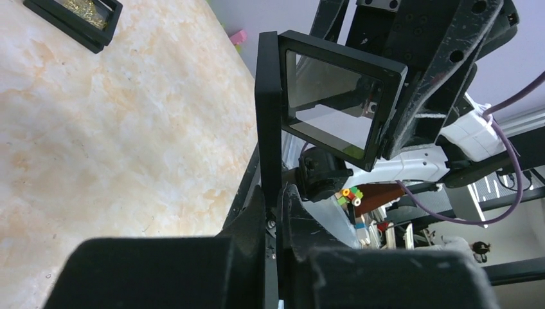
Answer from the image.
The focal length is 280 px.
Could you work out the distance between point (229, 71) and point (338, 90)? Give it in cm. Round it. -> 46
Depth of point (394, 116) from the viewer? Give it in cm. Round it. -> 16
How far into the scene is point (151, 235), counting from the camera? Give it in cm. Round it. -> 29
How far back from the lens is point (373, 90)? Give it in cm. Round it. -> 15
